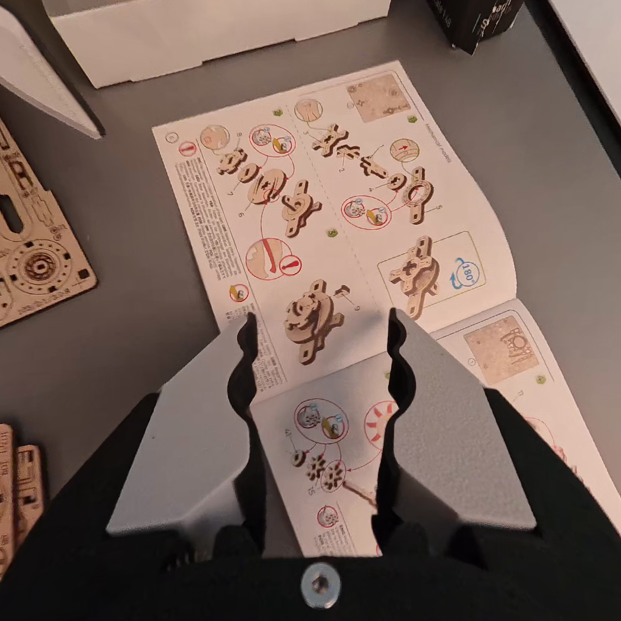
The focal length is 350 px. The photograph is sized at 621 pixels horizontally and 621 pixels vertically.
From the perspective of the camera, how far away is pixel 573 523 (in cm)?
5.6

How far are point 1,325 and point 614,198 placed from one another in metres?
0.311

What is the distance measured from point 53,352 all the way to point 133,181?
9.0 centimetres

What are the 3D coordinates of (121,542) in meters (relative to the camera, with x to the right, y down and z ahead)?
(-0.032, 0.041, 0.057)

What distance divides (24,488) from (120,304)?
85 millimetres

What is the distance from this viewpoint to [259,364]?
15.8cm

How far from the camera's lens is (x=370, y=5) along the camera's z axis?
0.208m

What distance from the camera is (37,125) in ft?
0.632

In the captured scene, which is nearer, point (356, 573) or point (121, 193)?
point (356, 573)

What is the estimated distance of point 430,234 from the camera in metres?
0.179

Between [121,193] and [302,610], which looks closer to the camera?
[302,610]

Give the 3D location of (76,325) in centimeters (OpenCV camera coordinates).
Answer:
(-10.6, 0.9, 16.4)

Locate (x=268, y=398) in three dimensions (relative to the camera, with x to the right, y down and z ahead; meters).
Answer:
(-0.019, 0.041, 0.154)

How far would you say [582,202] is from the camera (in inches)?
7.33

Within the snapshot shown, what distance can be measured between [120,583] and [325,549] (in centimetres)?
11.1

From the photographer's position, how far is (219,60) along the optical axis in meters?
0.207

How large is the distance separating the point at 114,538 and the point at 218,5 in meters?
0.221

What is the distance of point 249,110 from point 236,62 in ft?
0.103

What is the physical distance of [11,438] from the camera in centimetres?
14.3

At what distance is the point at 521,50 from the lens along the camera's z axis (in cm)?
21.3
